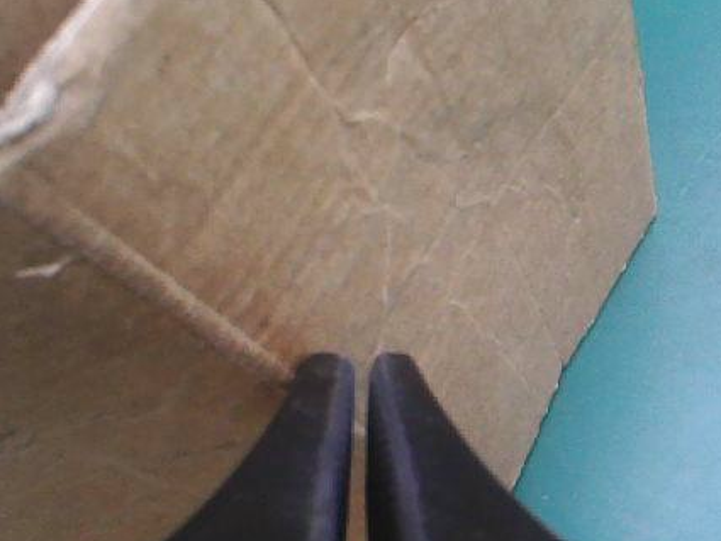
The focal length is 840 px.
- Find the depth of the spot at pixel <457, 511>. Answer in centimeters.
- Approx. 8.2 centimeters
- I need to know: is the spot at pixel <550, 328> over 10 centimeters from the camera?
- Yes
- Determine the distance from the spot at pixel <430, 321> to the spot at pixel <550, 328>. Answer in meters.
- Approx. 0.064 meters
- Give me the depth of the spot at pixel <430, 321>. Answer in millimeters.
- Approx. 151 millimeters
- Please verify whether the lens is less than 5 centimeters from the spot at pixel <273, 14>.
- No
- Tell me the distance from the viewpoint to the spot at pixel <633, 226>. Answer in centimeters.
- Approx. 22.6 centimeters
